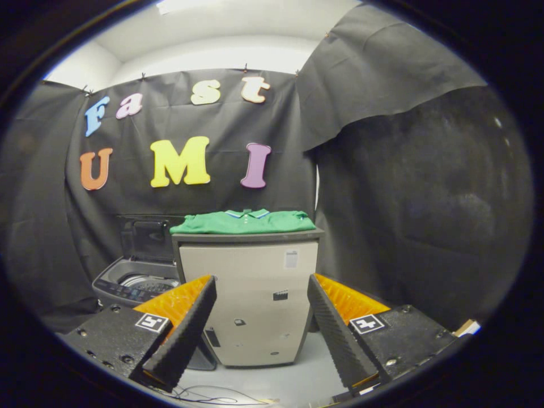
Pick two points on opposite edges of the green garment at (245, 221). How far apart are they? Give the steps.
Real size: about 36.7 cm
Edges: (181, 224), (310, 219)
Apparent size = sqrt((310 - 181)^2 + (224 - 219)^2) = 129 px
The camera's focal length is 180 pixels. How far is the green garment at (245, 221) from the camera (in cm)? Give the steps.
Distance = focal length * real size / apparent size = 180 * 36.7 / 129 = 51.2 cm
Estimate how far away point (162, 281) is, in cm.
62.1
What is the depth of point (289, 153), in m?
1.063
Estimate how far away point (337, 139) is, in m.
0.788
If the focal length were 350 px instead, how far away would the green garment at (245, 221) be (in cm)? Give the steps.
Distance = focal length * real size / apparent size = 350 * 36.7 / 129 = 99.6 cm
